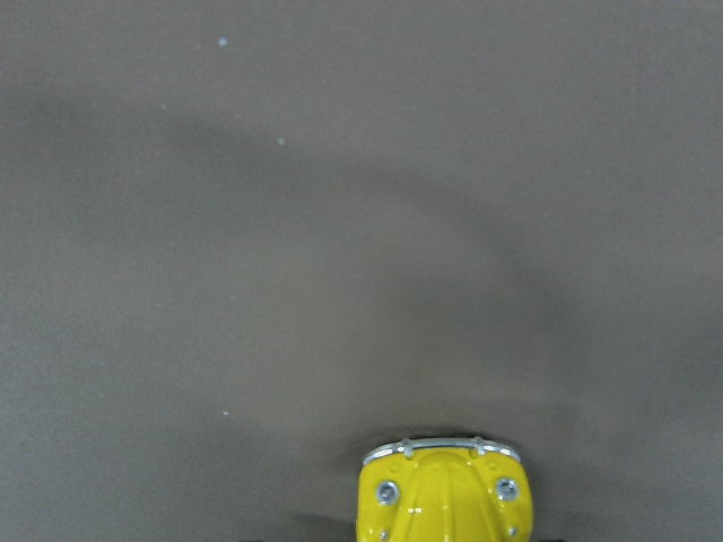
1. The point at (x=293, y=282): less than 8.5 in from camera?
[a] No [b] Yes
b
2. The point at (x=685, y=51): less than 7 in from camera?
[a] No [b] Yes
b
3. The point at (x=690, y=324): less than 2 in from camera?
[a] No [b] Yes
a
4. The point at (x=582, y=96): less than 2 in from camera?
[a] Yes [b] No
b
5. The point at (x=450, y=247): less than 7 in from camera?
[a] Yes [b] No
a
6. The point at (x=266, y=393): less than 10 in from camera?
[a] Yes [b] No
a
